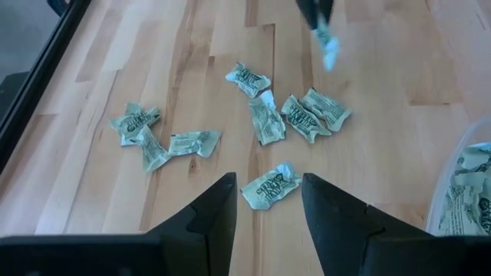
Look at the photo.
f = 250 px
Q: For alignment with the pale green packet at column 196, row 142, what lateral step should the arm take? (in centimeters)
A: 6.4 cm to the left
Q: Estimate the distance between the fingertips and the green-white paper packet at column 270, row 188. (in centimeters)
A: 11.8 cm
Q: Would the pale green packet at column 196, row 142 remain out ahead of the end effector after it moves 8.1 cm forward?
A: Yes
